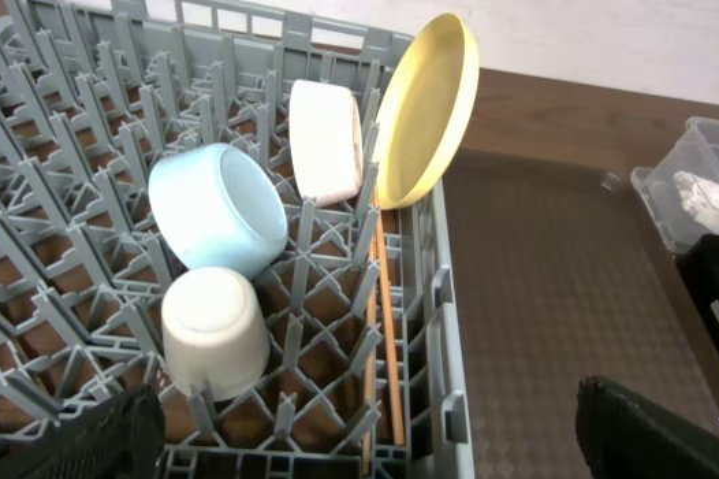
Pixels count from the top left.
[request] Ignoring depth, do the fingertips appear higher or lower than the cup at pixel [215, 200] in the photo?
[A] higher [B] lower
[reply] [B] lower
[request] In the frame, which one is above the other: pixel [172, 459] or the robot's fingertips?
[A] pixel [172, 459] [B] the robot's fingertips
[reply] [B] the robot's fingertips
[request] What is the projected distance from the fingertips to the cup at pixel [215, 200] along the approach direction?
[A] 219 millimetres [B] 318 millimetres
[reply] [A] 219 millimetres
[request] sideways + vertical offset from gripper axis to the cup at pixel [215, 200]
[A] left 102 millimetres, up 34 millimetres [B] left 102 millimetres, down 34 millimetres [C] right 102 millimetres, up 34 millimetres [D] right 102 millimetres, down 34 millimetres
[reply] [B] left 102 millimetres, down 34 millimetres
